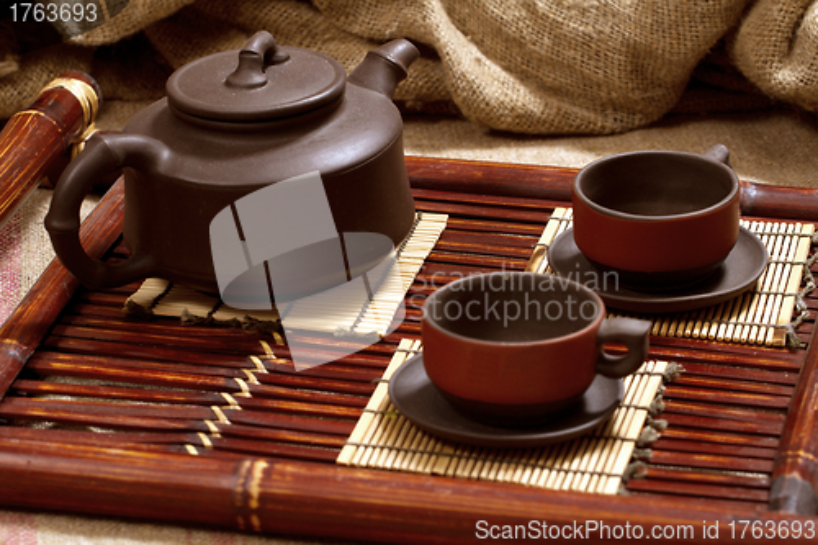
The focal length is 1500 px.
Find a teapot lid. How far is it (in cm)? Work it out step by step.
Location: (256, 82)
Edges: (167, 90), (346, 74)
Size in the image = sqrt((346 - 167)**2 + (90 - 74)**2) = 180 px
True size ~ 7.2 cm
Distance = focal length * true size / size in the image = 1500 * 7.2 / 180 = 60.0 cm
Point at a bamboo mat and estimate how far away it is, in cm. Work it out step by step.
Location: (506, 463)
Edges: (346, 444), (656, 434)
Size in the image = sqrt((656 - 346)**2 + (444 - 434)**2) = 310 px
True size ~ 10.9 cm
Distance = focal length * true size / size in the image = 1500 * 10.9 / 310 = 52.7 cm
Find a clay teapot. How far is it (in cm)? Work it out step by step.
Location: (246, 156)
Edges: (46, 225), (396, 110)
Size in the image = sqrt((396 - 46)**2 + (225 - 110)**2) = 368 px
True size ~ 14.8 cm
Distance = focal length * true size / size in the image = 1500 * 14.8 / 368 = 60.3 cm
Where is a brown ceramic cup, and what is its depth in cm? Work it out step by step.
Location: (522, 346)
Edges: (424, 346), (647, 344)
Size in the image = sqrt((647 - 424)**2 + (346 - 344)**2) = 223 px
True size ~ 7.6 cm
Distance = focal length * true size / size in the image = 1500 * 7.6 / 223 = 51.1 cm
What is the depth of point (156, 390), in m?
0.578
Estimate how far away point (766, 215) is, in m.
0.679
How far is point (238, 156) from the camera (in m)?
0.590
